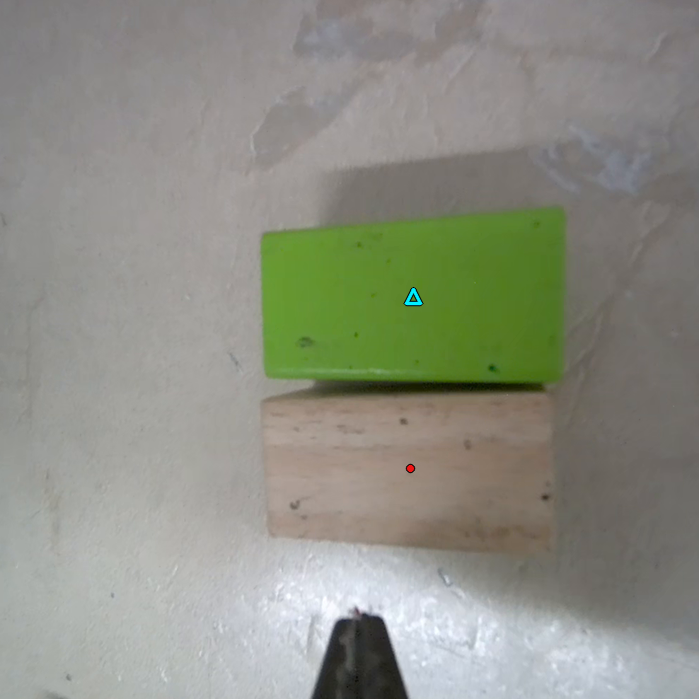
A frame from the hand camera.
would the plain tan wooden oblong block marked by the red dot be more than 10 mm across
Yes.

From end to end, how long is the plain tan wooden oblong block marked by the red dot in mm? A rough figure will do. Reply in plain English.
The overall length of the plain tan wooden oblong block marked by the red dot works out to 59 mm.

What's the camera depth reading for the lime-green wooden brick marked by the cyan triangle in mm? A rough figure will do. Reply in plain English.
The distance between the lens and the lime-green wooden brick marked by the cyan triangle is 92 mm.

